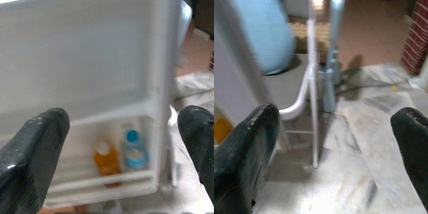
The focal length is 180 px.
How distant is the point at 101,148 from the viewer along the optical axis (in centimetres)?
47.5

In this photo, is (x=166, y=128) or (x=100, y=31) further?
(x=166, y=128)

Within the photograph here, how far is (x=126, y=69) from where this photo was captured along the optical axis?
0.332 metres

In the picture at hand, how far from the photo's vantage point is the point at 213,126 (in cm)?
7.3

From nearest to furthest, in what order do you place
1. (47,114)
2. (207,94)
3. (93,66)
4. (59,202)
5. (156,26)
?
(47,114)
(156,26)
(93,66)
(59,202)
(207,94)

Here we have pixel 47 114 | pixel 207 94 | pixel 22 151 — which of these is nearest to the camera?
pixel 22 151

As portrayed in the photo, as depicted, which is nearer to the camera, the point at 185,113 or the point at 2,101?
the point at 185,113

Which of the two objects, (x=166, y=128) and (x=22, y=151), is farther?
(x=166, y=128)

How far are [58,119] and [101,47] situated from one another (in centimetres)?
23.3

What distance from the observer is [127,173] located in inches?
20.44

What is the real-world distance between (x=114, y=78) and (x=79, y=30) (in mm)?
111

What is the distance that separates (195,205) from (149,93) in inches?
25.91

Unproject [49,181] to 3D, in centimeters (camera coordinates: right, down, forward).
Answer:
(-2.4, 3.2, 7.8)

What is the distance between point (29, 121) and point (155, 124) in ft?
0.991

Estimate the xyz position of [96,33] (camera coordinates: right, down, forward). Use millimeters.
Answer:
(-16, -111, 274)

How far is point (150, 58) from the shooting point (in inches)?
10.99

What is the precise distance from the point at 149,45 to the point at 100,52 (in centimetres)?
8.0

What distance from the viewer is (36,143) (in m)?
0.065

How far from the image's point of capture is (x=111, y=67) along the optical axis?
32.7 cm

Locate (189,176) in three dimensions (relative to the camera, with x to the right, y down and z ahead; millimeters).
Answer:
(375, 318, 815)

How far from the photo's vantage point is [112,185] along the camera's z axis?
0.530 m

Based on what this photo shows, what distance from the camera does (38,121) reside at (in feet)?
0.251

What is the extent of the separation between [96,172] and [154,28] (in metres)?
0.455
